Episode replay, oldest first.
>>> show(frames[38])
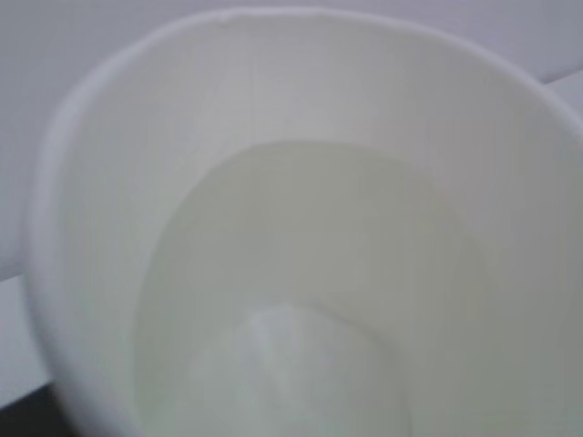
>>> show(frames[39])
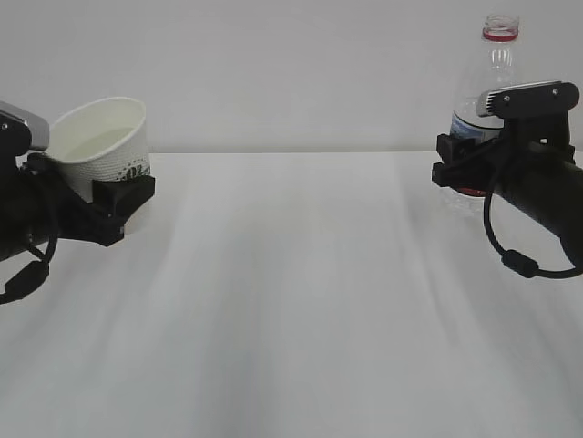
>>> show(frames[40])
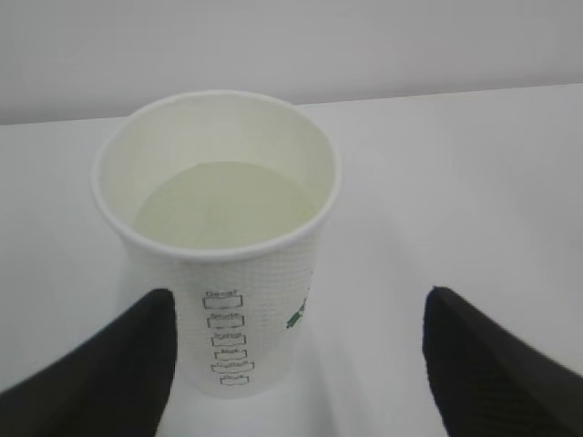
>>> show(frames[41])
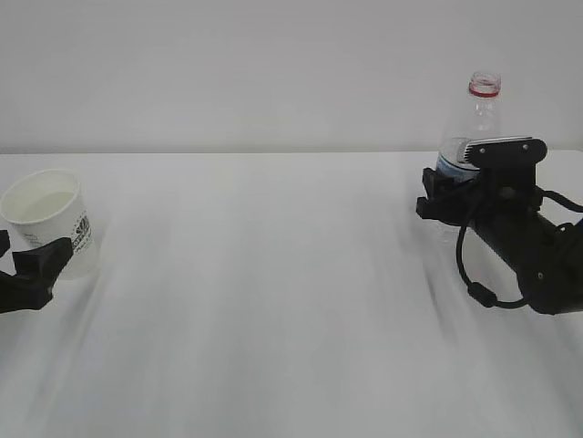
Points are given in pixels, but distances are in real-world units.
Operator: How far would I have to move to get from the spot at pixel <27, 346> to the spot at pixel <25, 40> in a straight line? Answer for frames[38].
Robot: About 19.7cm.
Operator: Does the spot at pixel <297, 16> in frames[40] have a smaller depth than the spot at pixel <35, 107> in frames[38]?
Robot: No.
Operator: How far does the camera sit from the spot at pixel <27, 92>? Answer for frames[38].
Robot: About 29.4cm.
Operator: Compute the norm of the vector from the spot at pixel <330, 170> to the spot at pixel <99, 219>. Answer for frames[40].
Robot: About 19.2cm.
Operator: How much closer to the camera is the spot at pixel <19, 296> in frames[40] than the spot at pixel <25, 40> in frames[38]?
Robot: 3.9cm.
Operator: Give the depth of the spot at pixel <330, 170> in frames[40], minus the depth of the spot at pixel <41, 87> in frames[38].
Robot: -14.9cm.
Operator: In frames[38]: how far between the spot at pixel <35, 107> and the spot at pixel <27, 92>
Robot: About 1.1cm.
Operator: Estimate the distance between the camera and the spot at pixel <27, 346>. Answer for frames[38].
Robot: About 29.9cm.
